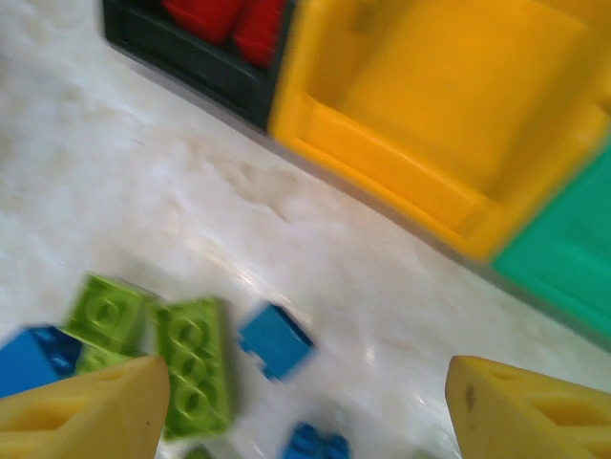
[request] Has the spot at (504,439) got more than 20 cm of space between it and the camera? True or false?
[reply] false
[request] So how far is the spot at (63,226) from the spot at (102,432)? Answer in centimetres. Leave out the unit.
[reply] 19.7
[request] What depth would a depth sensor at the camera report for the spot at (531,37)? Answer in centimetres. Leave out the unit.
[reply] 22.3
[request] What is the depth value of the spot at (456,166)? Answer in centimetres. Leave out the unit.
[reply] 20.8
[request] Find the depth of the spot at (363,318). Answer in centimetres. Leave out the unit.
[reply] 19.8
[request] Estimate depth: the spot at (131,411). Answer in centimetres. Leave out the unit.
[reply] 7.5
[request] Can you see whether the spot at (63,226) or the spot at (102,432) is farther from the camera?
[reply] spot at (63,226)
